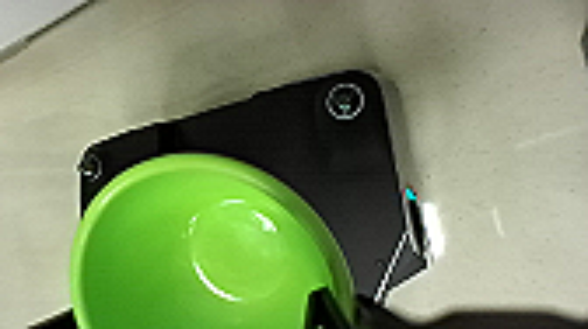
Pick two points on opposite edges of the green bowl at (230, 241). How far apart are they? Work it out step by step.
Real size ≈ 12.9 cm
Endpoints: (75, 241), (330, 241)
Size in pixels = 330 − 75 = 255 px
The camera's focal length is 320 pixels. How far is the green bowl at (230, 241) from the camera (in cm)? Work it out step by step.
Depth = focal length × real size / size in pixels = 320 × 12.9 / 255 = 16.2 cm
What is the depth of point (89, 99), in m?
1.067
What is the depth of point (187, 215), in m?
0.179
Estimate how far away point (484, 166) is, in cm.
64.9
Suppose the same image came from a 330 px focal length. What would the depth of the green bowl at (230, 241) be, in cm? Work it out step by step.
Depth = focal length × real size / size in pixels = 330 × 12.9 / 255 = 16.7 cm
